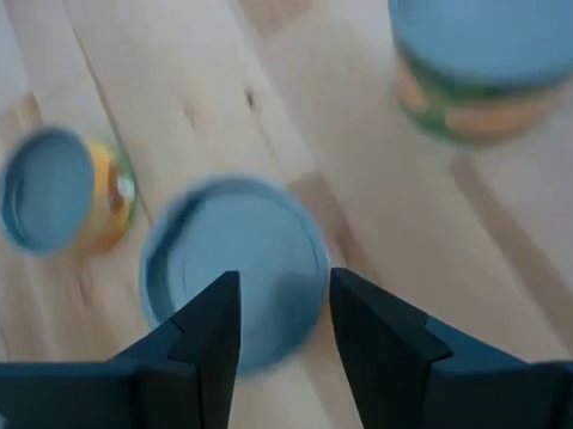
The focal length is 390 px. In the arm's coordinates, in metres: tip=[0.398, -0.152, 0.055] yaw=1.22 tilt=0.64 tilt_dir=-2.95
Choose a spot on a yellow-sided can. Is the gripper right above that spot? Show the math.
Yellow-sided can: at (62, 191)
Spot straight below the gripper: (293, 287)
Error right in the image ≈ -0.124 m
Error up in the image ≈ 0.048 m
Image right, in the arm's axes = (cos(yaw), sin(yaw)) = (cos(1.22), sin(1.22)) = (0.344, 0.939)
Image up, in the arm's axes = (-sin(yaw), cos(yaw)) = (-0.939, 0.344)
Move = error right * image right + error up * image up = -0.124 * (0.344, 0.939) + 0.048 * (-0.939, 0.344) = (-0.088, -0.100) m
Target = tip + move = (0.398, -0.152) + (-0.088, -0.100) = (0.310, -0.252) m
Distance to move = sqrt((-0.088)^2 + (-0.100)^2) = 0.133 m
Lined up (within 0.02 m)? 0.133 >= 0.02, so no
